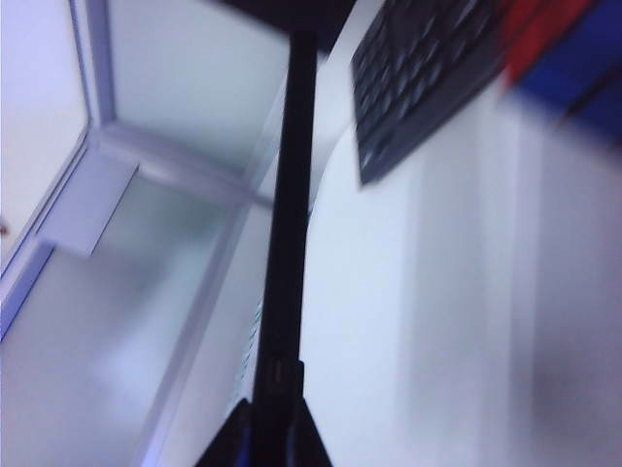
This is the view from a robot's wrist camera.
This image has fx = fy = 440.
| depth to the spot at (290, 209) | 12.7 centimetres |
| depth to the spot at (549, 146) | 19.5 centimetres |
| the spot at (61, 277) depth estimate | 69.6 centimetres |
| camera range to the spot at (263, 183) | 78.4 centimetres |
